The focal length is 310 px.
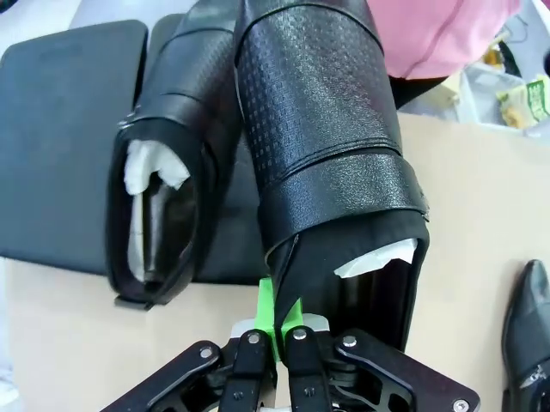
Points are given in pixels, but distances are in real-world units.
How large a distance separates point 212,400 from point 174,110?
15.4 centimetres

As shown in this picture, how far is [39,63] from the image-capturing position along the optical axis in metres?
0.239

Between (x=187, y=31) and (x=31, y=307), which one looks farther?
(x=31, y=307)

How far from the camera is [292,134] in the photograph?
4.31 inches

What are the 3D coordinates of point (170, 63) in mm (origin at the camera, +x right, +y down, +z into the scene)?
(-76, -107, 199)

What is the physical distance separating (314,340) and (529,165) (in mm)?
501

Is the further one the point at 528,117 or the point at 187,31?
the point at 528,117

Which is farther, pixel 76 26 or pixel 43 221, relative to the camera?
pixel 76 26

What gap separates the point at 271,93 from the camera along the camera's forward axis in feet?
0.383

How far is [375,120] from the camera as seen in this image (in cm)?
10.8

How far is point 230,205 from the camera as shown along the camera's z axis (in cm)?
27.0

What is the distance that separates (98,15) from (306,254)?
6.630 feet

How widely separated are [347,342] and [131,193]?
17.1 cm

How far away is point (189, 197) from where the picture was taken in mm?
232

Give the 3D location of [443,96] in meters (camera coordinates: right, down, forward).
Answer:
(0.776, -0.532, 1.240)

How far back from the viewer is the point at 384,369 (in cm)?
8.1

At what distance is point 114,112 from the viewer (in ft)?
0.829

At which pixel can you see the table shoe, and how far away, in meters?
[526, 330], 0.306 meters
